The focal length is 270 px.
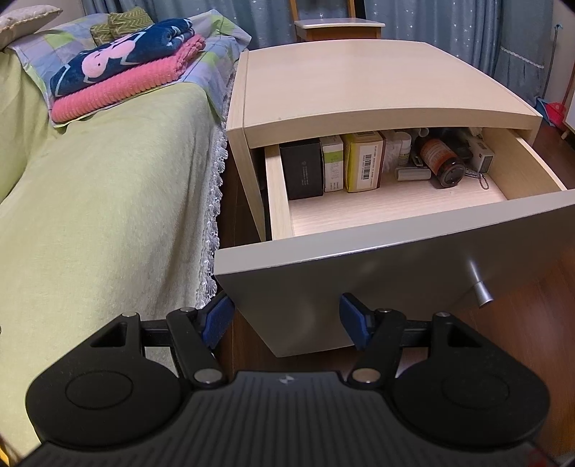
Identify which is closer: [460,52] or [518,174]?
[518,174]

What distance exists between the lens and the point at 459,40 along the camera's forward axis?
44.84 inches

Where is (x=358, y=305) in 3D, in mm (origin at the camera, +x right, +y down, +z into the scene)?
(30, 31, 119)

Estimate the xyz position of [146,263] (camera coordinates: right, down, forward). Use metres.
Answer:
(-0.173, 0.030, 0.288)

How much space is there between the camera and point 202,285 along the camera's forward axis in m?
0.456

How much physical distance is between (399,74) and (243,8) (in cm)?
134.1

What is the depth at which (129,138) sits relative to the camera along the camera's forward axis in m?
0.373

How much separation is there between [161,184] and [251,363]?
1.267 feet

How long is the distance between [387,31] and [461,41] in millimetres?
529

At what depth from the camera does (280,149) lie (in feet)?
0.818

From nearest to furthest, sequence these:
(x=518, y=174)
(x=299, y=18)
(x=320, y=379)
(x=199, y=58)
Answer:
(x=320, y=379) < (x=518, y=174) < (x=199, y=58) < (x=299, y=18)

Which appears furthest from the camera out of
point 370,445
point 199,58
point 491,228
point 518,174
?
point 199,58

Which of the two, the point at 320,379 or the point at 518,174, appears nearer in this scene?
the point at 320,379

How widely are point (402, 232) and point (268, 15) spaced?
1.543m

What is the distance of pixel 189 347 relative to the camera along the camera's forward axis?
74 mm

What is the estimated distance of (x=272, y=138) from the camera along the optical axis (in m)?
0.223

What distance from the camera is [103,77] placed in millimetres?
527

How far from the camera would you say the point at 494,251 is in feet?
0.422

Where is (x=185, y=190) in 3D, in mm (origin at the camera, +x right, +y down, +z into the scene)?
(-177, -80, 424)

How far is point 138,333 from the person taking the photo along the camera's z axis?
0.079 m

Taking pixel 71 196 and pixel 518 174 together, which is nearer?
pixel 518 174

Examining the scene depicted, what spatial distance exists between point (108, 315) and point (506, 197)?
1.635ft
